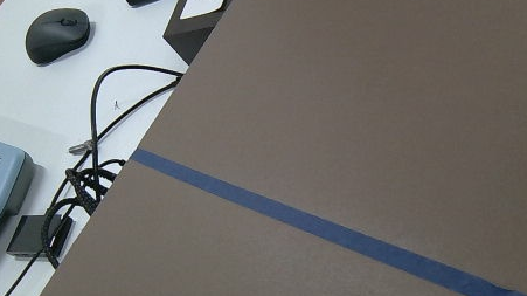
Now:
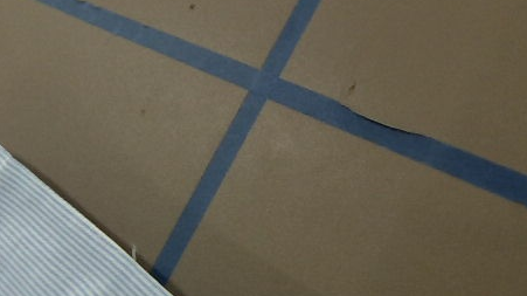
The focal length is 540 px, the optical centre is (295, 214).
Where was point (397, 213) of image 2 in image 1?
out of view
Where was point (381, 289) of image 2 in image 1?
out of view
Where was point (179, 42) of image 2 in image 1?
out of view
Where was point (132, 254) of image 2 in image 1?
out of view
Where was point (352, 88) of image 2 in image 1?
out of view
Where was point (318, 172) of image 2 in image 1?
out of view
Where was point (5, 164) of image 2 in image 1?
out of view
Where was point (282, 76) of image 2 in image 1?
out of view
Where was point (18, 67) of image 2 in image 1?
out of view
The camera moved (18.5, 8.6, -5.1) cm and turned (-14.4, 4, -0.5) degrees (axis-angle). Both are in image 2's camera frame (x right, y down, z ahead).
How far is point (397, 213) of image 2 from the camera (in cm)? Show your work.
Match in image 1: out of view, so can't triangulate
Estimated depth ≈ 19.2 cm
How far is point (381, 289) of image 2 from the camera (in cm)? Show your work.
Match in image 1: out of view, so can't triangulate
Estimated depth ≈ 18.7 cm
